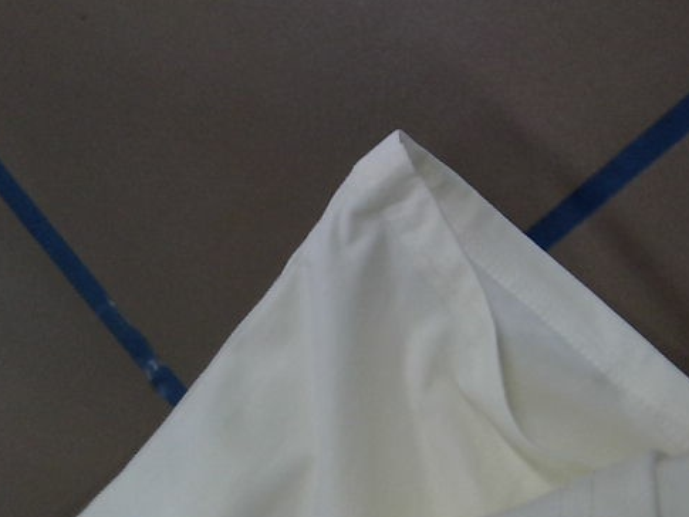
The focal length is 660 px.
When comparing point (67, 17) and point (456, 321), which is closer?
point (456, 321)

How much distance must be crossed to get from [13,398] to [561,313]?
0.761ft

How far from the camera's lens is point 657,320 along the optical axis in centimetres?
22.4

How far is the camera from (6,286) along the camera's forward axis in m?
0.286

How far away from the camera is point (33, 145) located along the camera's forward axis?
280 millimetres

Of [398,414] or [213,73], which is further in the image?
[213,73]

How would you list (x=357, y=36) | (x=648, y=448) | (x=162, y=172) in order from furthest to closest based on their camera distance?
(x=162, y=172)
(x=357, y=36)
(x=648, y=448)

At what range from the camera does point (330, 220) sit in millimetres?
239

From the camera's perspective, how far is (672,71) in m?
0.220

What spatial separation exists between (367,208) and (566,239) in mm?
71

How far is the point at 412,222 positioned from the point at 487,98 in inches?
2.04

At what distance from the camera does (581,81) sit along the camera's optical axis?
227 millimetres

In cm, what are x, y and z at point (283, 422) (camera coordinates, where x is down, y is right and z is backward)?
(6.3, -2.3, -25.2)

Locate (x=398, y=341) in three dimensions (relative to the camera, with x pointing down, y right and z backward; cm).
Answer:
(3.0, 2.0, -23.9)

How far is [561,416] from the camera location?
227 millimetres

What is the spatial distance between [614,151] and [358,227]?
92 millimetres

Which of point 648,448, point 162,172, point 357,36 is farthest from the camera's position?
point 162,172

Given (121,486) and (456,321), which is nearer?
(456,321)

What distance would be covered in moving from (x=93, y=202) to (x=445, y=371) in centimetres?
15.9

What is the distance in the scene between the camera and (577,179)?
0.751 feet

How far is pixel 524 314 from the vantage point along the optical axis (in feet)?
0.749

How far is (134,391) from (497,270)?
0.512 ft

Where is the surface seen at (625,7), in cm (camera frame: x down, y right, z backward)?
(-8.5, 9.5, -22.3)
